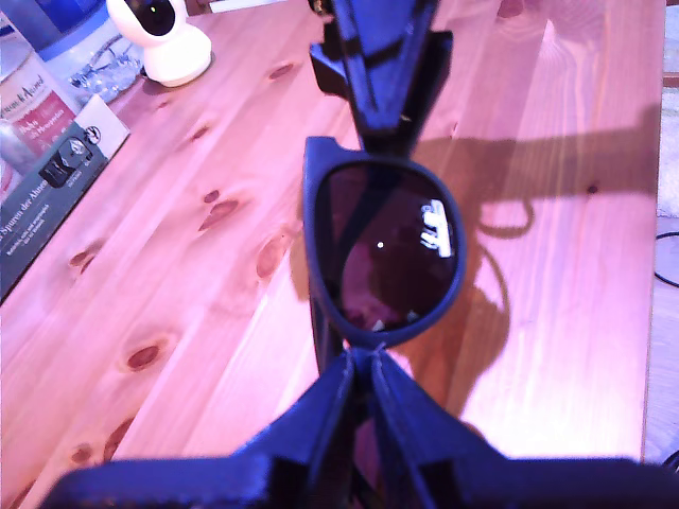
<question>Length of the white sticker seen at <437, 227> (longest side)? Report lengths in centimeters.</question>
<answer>approximately 1.5 centimeters</answer>
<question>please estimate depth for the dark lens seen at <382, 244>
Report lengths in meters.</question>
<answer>approximately 0.138 meters</answer>
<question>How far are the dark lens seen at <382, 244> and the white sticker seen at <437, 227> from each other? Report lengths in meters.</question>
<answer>approximately 0.018 meters</answer>
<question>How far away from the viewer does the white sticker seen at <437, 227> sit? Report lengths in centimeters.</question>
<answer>approximately 14.2 centimeters</answer>
